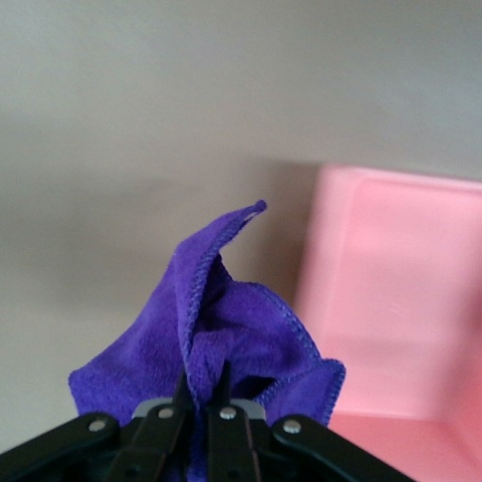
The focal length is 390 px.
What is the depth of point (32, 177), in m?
0.384
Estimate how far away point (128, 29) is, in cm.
34.3
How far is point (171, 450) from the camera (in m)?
0.100
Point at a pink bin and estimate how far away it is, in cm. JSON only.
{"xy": [427, 283], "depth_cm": 42.4}
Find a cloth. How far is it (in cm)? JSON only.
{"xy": [204, 318], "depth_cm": 17.1}
